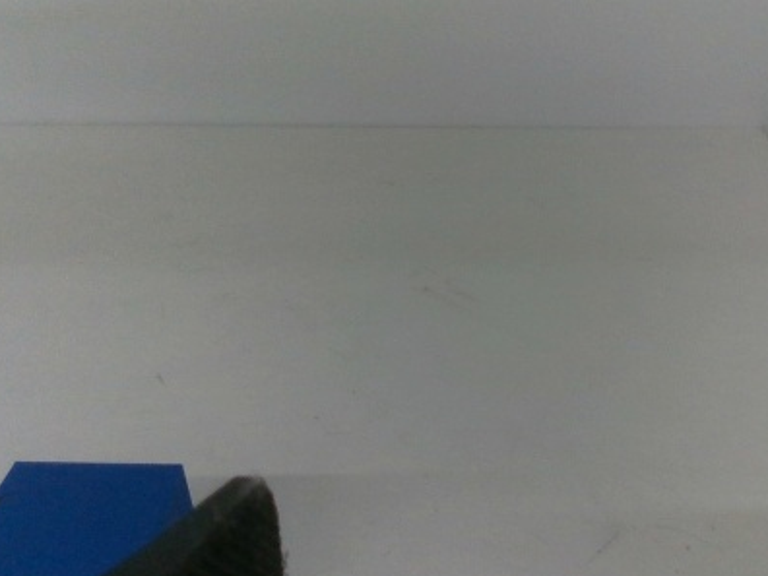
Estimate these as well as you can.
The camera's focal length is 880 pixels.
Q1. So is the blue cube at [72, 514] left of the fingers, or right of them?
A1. left

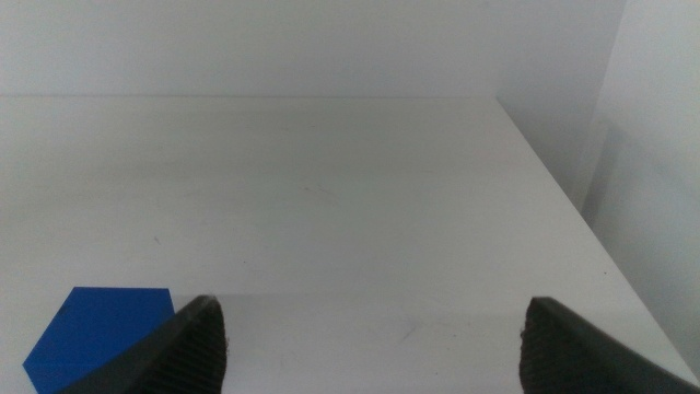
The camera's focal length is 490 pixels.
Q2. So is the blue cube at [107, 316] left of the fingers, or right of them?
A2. left

